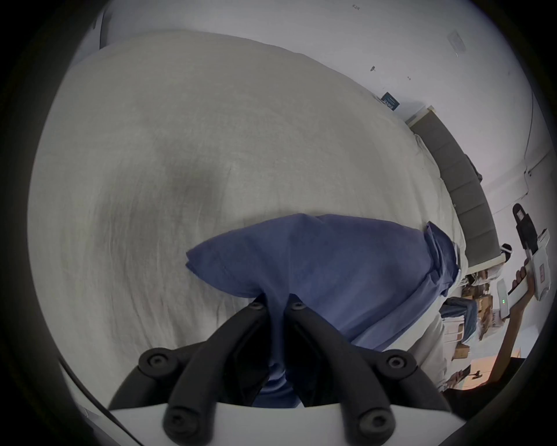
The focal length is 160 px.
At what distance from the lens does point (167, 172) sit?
114 mm

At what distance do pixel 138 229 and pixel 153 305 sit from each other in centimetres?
5.5

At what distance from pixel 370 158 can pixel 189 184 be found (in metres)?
0.32

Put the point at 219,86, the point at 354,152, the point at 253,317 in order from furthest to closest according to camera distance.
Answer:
the point at 354,152
the point at 219,86
the point at 253,317

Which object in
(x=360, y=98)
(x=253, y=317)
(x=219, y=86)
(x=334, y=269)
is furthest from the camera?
(x=360, y=98)

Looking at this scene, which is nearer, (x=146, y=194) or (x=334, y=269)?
(x=146, y=194)

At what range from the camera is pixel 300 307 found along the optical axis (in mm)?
86

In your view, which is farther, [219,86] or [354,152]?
[354,152]

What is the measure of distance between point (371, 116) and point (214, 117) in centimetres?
55.0

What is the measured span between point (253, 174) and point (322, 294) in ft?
0.42

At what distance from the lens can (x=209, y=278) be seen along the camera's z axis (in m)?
0.10

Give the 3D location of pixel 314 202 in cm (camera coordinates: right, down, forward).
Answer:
(3.8, -2.2, 17.1)

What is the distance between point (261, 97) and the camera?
202mm

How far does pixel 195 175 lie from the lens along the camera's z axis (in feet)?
0.41

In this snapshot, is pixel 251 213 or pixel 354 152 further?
pixel 354 152

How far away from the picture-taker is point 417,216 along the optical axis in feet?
1.03

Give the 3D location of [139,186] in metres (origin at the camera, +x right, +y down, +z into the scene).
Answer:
(-0.113, -0.030, 0.100)

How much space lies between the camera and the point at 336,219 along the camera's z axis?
0.16m

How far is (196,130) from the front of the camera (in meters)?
0.14

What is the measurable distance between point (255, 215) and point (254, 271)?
49 millimetres

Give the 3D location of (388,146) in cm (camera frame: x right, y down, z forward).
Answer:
(32.3, -22.8, 38.0)

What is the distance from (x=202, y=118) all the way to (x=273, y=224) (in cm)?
14.2

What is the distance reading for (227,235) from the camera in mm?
115
